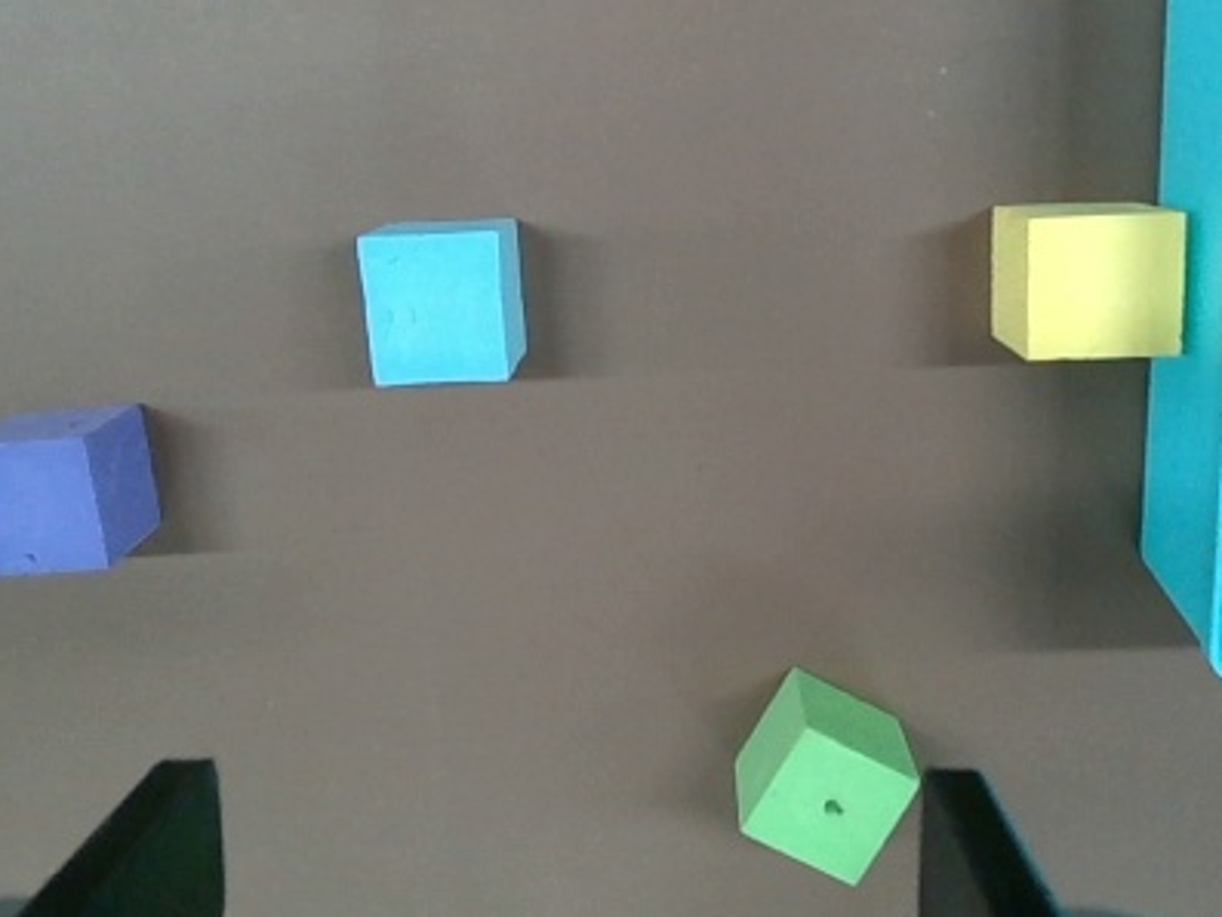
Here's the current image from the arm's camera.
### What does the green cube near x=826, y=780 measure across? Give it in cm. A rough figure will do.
8 cm

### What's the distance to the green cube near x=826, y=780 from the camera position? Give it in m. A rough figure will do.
0.53 m

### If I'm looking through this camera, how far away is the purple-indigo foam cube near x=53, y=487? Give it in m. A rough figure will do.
0.50 m

